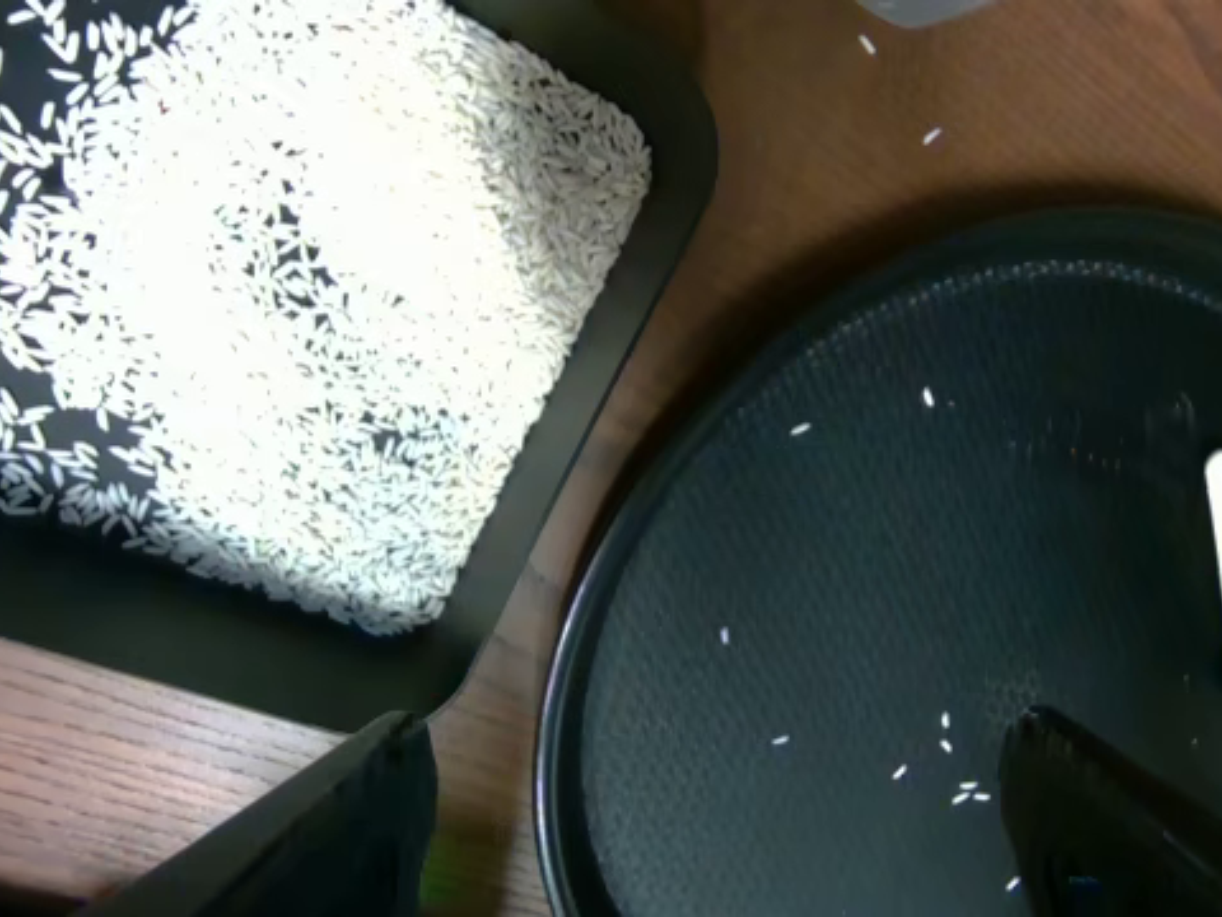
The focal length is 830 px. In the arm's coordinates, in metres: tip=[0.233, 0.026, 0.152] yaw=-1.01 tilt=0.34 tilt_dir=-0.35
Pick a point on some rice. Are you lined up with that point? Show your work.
Rice: pixel (316, 327)
Going straight down, the gripper lands at: (575, 450)
Gap right in the image ≈ -0.066 m
Gap up in the image ≈ 0.036 m
Image right, in the arm's axes = (cos(yaw), sin(yaw)) = (cos(-1.01), sin(-1.01)) = (0.532, -0.847)
Image up, in the arm's axes = (-sin(yaw), cos(yaw)) = (0.847, 0.532)
Move = gap right * image right + gap up * image up = -0.066 * (0.532, -0.847) + 0.036 * (0.847, 0.532) = (-0.005, 0.075) m
New position = tip + move = (0.233, 0.026) + (-0.005, 0.075) = (0.228, 0.101) m
Length of the move = sqrt((-0.005)^2 + 0.075^2) = 0.075 m
Lined up (within 0.02 m)? 0.075 >= 0.02, so no
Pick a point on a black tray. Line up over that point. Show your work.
Black tray: pixel (34, 584)
Going straight down, the gripper lands at: (575, 450)
Gap right in the image ≈ -0.135 m
Gap up in the image ≈ -0.025 m
Image right, in the arm's axes = (cos(yaw), sin(yaw)) = (cos(-1.01), sin(-1.01)) = (0.532, -0.847)
Image up, in the arm's axes = (-sin(yaw), cos(yaw)) = (0.847, 0.532)
Move = gap right * image right + gap up * image up = -0.135 * (0.532, -0.847) + (-0.025) * (0.847, 0.532) = (-0.093, 0.101) m
New position = tip + move = (0.233, 0.026) + (-0.093, 0.101) = (0.140, 0.127) m
Length of the move = sqrt((-0.093)^2 + 0.101^2) = 0.137 m
Lined up to begin with (within 0.02 m)? 0.137 >= 0.02, so no
